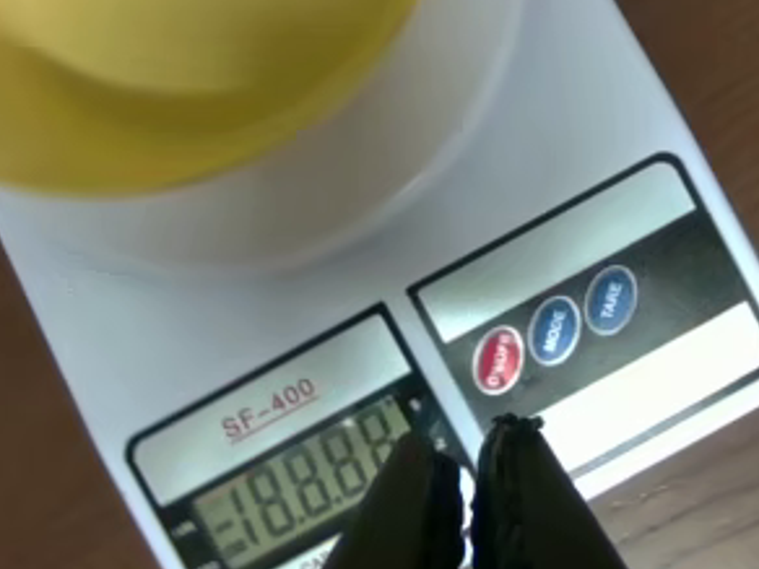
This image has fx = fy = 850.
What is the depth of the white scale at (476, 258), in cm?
19.3
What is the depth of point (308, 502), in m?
0.190
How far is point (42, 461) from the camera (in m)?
0.210
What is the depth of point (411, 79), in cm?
18.2
